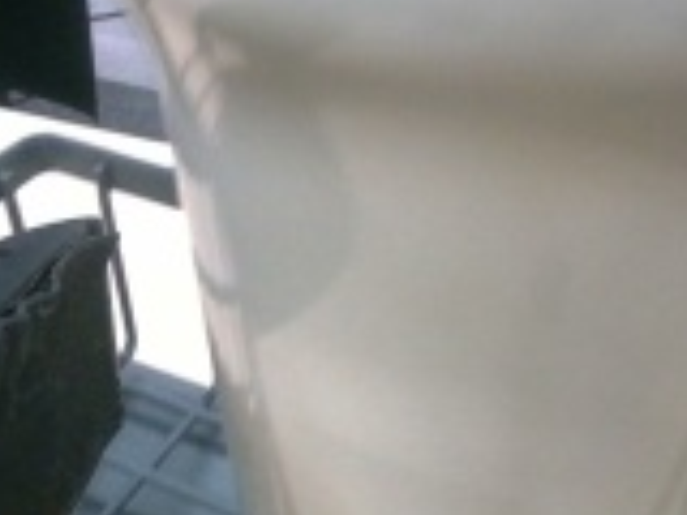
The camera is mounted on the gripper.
What's the distance from my viewpoint to the surface at x=19, y=461? 8.0 cm
What's the distance from my viewpoint to the surface at x=92, y=152? 22.0 cm
What's the distance from my viewpoint to the surface at x=32, y=379? 8.1 cm
What's the distance from my viewpoint to the surface at x=521, y=439? 7.9 cm
